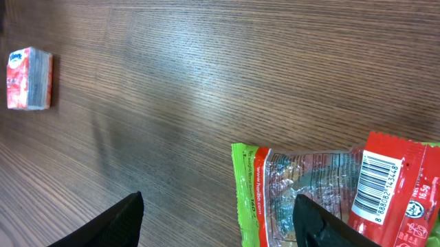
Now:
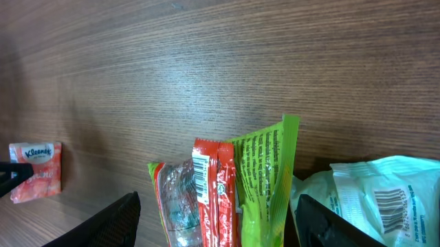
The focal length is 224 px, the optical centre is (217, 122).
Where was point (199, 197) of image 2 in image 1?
[365, 211]
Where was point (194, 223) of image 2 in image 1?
hidden
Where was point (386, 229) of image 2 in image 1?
out of view
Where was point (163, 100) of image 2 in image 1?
[278, 69]
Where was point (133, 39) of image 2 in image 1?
out of view
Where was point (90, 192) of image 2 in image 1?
[130, 159]
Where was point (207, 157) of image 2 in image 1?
[398, 161]
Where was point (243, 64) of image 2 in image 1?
[425, 46]
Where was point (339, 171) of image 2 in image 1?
out of view
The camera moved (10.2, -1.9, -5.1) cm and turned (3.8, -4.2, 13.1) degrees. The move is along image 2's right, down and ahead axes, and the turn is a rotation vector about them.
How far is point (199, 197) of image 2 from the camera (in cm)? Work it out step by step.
Match in image 1: (365, 211)
Lens distortion: small
With the camera's turn undone = (365, 211) rotated by (-3.8, 4.2, -13.1) degrees = (414, 193)
Parallax in x = 414 - 199 = 215 px
Pixels from centre = 414 - 217 = 197 px
Depth = (focal length * move right - pixels from centre * move ahead) / parallax = (224 * 10.2 - 197 * (-5.1)) / 215 = (2284.8 - (-1004.7)) / 215 = 3289.5 / 215 = 15.3 cm
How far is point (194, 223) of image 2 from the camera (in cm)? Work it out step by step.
Match in image 1: hidden, so can't triangulate
Estimated depth ≈ 17.2 cm
